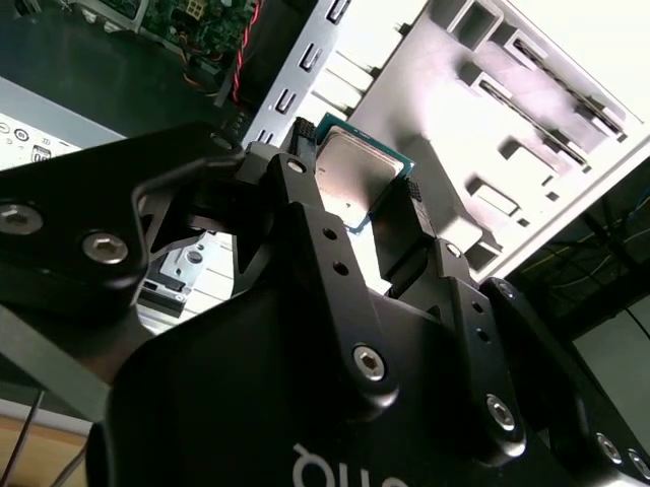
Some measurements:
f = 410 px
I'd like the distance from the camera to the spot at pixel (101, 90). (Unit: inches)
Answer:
9.0 inches
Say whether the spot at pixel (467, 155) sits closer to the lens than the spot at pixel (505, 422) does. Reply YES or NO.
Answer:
NO
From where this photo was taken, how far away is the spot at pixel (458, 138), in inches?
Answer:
14.9 inches
